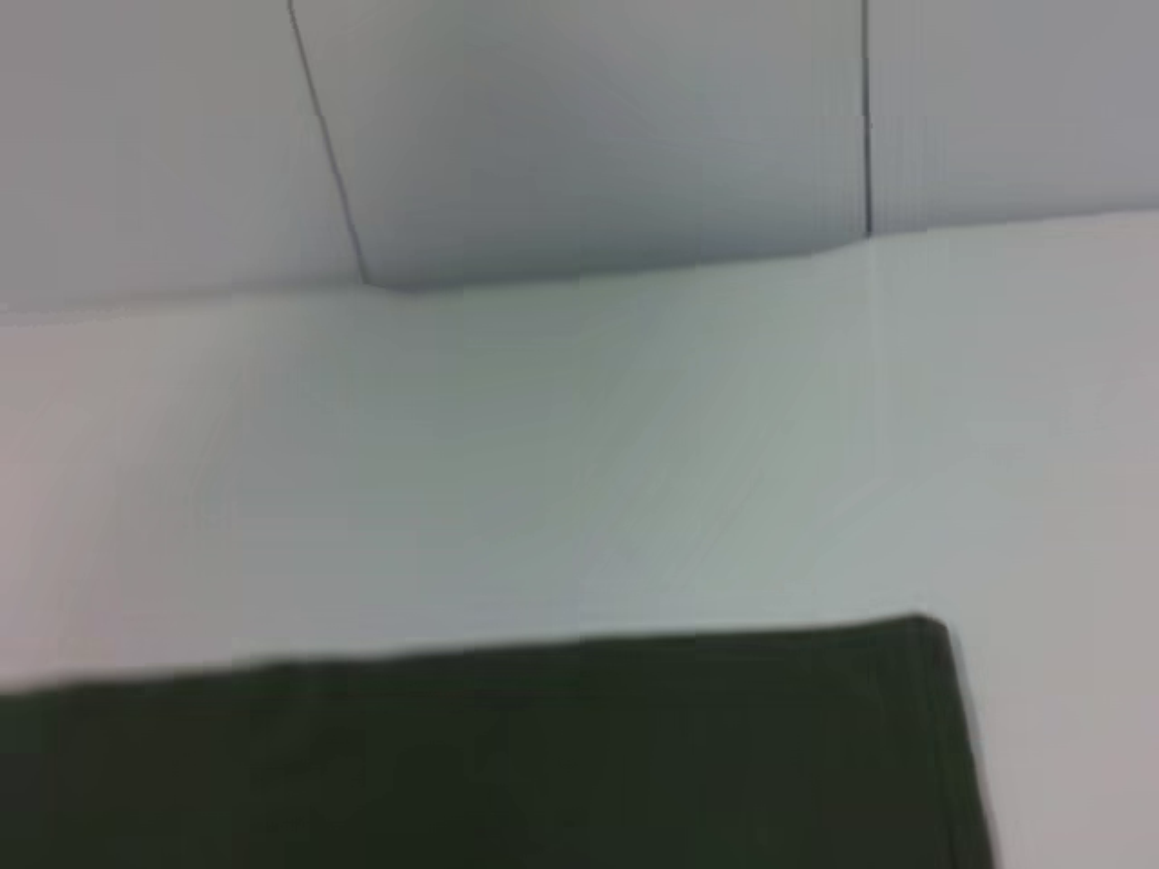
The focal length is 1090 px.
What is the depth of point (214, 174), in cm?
86.9
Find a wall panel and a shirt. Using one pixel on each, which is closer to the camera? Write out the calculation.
Wall panel: pixel (598, 129), depth: about 80.0 cm
Shirt: pixel (491, 759), depth: about 44.1 cm
Comparison: 44.1 < 80.0
Answer: shirt
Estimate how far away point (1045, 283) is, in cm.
70.7
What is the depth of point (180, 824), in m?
0.447
